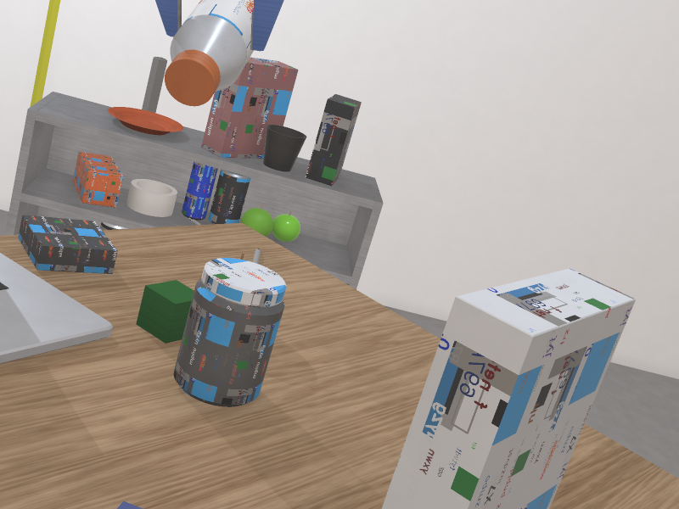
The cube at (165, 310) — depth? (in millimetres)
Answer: 918 mm
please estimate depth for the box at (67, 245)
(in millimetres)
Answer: 1005 mm
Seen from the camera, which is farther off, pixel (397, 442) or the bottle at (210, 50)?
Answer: Pixel (397, 442)
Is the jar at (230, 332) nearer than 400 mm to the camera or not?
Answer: Nope
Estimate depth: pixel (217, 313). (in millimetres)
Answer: 805 mm
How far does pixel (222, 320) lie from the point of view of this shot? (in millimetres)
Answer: 805 mm
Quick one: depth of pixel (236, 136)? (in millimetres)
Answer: 1920 mm
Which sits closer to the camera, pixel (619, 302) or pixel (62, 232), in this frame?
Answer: Pixel (619, 302)
